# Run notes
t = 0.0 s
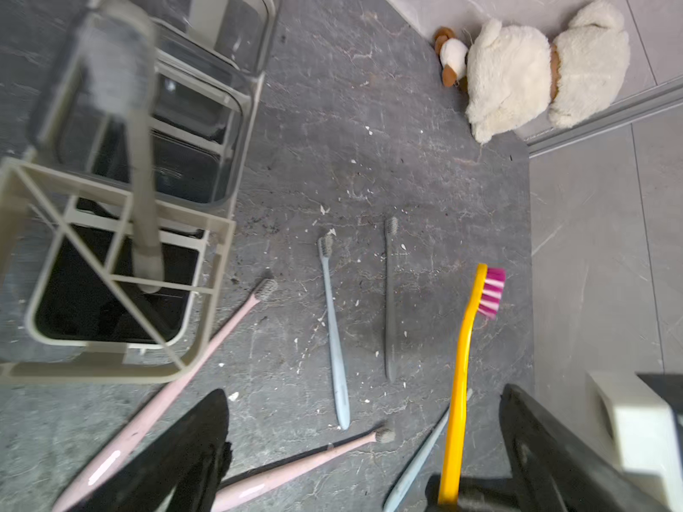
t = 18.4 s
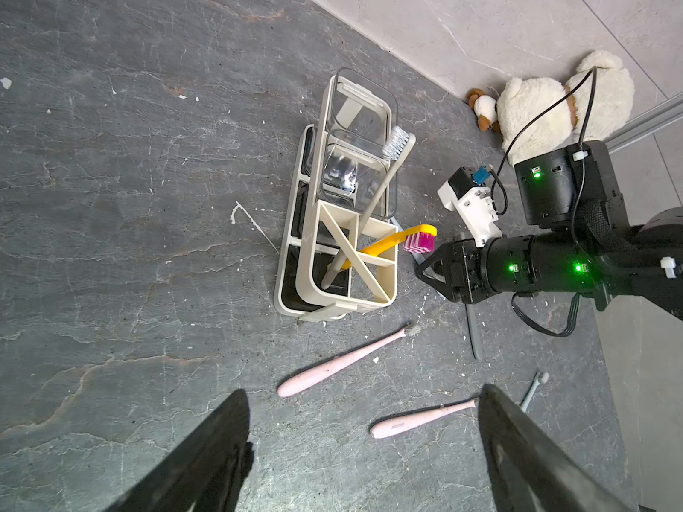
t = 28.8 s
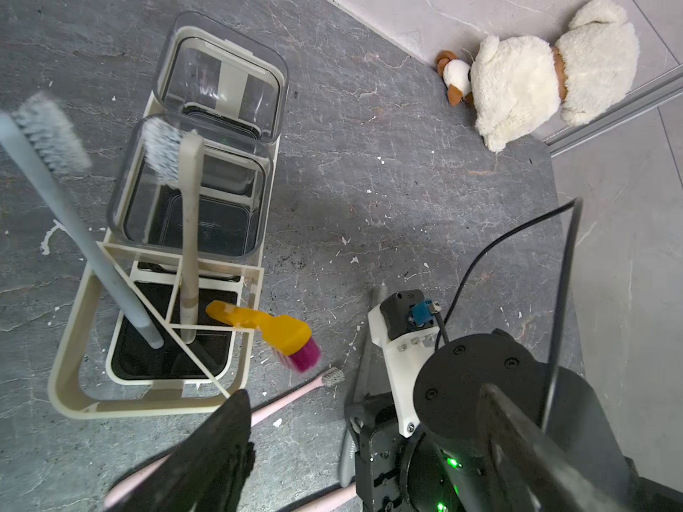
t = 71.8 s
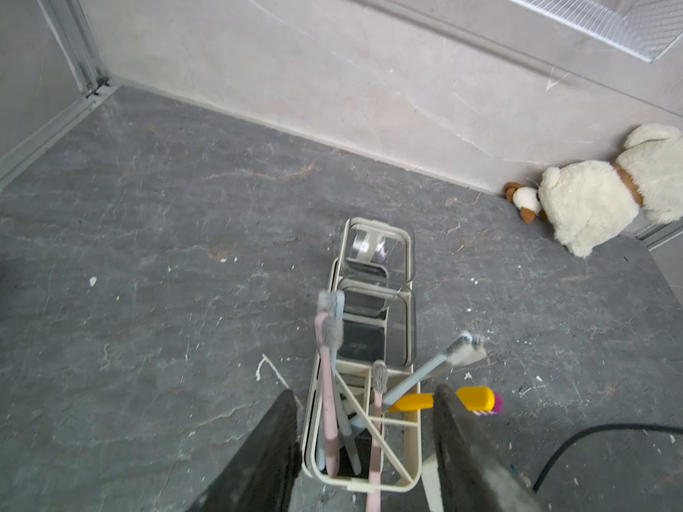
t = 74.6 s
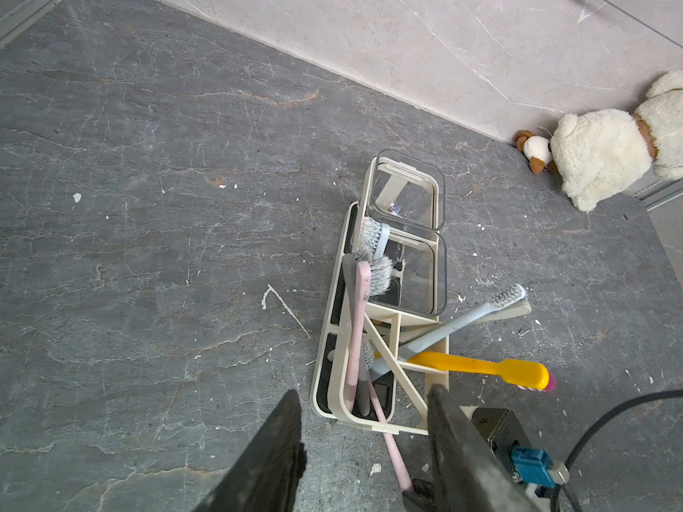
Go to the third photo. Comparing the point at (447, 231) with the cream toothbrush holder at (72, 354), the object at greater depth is the point at (447, 231).
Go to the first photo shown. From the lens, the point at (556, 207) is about 61 cm away.
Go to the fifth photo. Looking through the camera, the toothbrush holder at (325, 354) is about 29 cm away.
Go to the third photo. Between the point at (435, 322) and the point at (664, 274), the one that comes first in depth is the point at (435, 322).
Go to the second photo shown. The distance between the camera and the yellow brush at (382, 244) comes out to 24 cm.
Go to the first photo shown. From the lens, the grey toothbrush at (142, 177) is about 11 cm away.
